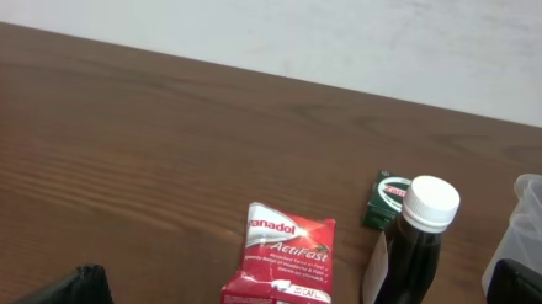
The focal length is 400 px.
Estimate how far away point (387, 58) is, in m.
0.587
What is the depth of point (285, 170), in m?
0.418
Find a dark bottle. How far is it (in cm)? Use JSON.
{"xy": [403, 262], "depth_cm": 24.0}
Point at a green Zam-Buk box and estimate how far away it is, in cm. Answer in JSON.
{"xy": [383, 207], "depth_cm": 35.2}
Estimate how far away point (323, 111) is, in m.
0.548
